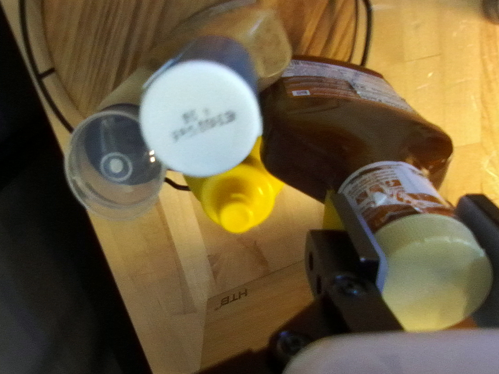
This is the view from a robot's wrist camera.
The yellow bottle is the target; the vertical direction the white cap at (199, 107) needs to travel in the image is down.
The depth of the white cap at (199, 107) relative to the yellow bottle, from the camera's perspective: closer.
